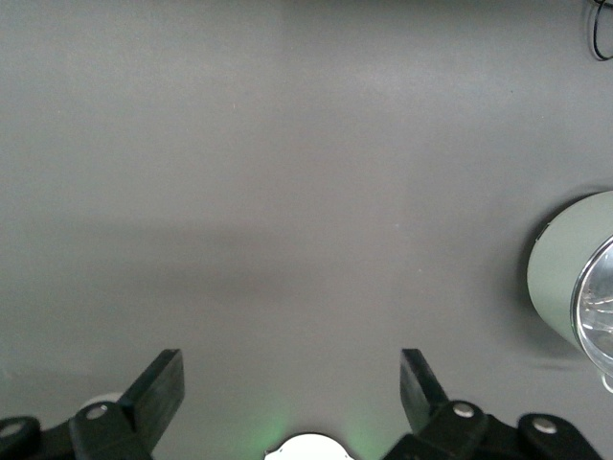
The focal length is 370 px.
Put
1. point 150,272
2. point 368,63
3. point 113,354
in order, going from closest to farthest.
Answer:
point 368,63
point 150,272
point 113,354

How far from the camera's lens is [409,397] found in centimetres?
13.5

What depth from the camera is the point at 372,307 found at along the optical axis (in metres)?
0.624

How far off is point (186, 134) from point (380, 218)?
326 mm

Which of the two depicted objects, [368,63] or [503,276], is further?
[503,276]

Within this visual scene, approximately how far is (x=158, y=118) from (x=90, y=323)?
1.267 ft

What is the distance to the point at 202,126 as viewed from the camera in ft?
1.831

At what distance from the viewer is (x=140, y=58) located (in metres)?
0.537

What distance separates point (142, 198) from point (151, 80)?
0.180 m

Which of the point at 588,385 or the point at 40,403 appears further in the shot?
the point at 40,403

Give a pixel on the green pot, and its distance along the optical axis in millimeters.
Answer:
[575, 288], 480 millimeters

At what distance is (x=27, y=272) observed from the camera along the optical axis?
25.03 inches

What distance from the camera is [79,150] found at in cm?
57.6

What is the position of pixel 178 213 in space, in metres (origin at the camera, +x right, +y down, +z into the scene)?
(-0.210, -0.029, 0.596)

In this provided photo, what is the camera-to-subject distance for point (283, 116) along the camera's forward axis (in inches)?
21.64

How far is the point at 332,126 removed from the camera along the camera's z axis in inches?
21.66

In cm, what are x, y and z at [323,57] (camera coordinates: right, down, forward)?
(2.0, -24.7, 52.6)

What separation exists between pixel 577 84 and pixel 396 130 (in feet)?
0.849
